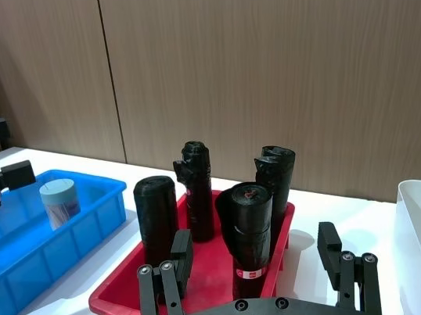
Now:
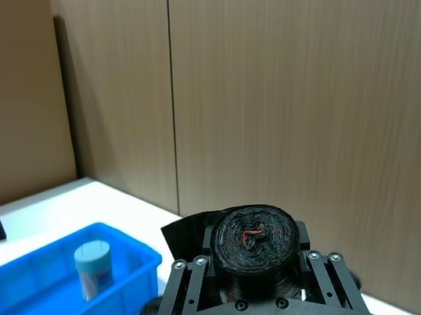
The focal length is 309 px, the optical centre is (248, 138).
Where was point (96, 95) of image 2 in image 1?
[16, 55]
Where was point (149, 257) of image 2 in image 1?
[112, 185]
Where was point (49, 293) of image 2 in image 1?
[15, 235]
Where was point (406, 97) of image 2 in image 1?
[314, 24]
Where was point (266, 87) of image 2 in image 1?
[200, 28]
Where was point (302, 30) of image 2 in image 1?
out of view
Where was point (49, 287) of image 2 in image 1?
[13, 231]
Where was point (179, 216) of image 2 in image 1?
[128, 164]
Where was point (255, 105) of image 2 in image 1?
[191, 45]
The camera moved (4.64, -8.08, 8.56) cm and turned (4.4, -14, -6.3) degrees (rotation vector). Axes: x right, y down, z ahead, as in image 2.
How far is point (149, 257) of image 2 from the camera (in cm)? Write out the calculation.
Match in image 1: (112, 185)
Lens distortion: small
Corrected for the turn = (112, 185) rotated by (-4.4, 14, 6.3) degrees = (188, 195)
Disparity in y = 195 − 257 = -62 px
Pixels from centre = 195 − 138 = 57 px
Depth = (focal length × move down − pixels from centre × move ahead) / disparity = (309 × (-8.08) − 57 × 8.56) / (-62) = (-2496.72 − 487.92) / (-62) = -2984.64 / (-62) = 48.1 cm
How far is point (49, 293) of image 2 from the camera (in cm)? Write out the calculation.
Match in image 1: (15, 235)
Lens distortion: small
Corrected for the turn = (15, 235) rotated by (-4.4, 14, 6.3) degrees = (104, 227)
Disparity in y = 227 − 293 = -66 px
Pixels from centre = 227 − 138 = 89 px
Depth = (focal length × move down − pixels from centre × move ahead) / disparity = (309 × (-8.08) − 89 × 8.56) / (-66) = (-2496.72 − 761.84) / (-66) = -3258.56 / (-66) = 49.4 cm
